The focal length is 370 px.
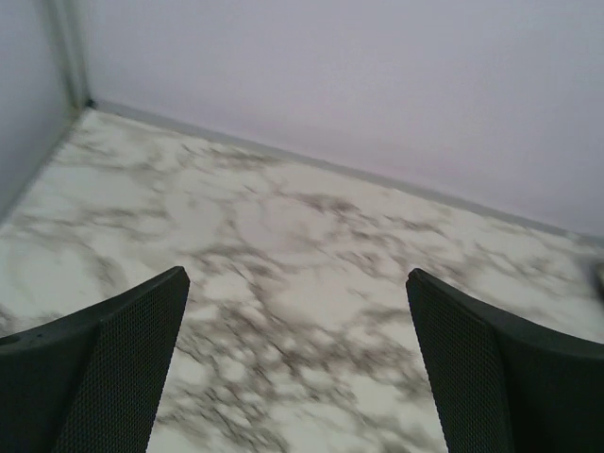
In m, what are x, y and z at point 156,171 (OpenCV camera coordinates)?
(-0.203, -0.079, 0.513)

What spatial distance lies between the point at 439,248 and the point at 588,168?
0.298 metres

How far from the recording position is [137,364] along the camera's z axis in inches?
4.11

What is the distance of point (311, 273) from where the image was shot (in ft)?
1.584

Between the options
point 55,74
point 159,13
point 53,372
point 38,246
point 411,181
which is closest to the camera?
point 53,372

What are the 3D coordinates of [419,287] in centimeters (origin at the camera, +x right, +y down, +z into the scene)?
(4.3, 2.2, 13.5)

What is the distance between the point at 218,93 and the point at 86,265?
31.2 cm

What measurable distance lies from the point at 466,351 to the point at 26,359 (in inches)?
3.83

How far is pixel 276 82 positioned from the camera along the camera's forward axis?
1.775 feet

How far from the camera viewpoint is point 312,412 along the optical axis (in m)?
0.381

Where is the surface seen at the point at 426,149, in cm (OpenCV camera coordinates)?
(20.6, -13.0, 61.1)

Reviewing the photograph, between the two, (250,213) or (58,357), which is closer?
(58,357)

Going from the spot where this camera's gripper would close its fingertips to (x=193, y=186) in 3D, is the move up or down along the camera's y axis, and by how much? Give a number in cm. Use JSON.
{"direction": "up", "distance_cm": 7.6}

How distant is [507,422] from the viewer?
0.256ft

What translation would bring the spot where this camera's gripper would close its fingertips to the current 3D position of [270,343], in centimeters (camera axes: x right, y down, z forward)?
(-2.9, 11.1, 26.4)

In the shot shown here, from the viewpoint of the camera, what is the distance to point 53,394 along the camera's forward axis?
69mm

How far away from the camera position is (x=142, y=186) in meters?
0.492

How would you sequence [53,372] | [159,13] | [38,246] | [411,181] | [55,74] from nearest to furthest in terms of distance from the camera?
[53,372] → [38,246] → [159,13] → [55,74] → [411,181]

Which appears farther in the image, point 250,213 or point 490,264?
point 490,264

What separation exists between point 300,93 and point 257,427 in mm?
442

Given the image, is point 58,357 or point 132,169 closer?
point 58,357

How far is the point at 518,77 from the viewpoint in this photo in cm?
50.3

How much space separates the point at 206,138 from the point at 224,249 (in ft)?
0.701

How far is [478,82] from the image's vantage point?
1.681ft

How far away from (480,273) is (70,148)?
0.620 metres

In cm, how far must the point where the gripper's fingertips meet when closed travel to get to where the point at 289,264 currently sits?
33.3

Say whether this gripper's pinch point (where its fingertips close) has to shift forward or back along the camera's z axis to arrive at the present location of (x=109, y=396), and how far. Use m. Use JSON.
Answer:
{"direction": "back", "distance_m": 0.060}
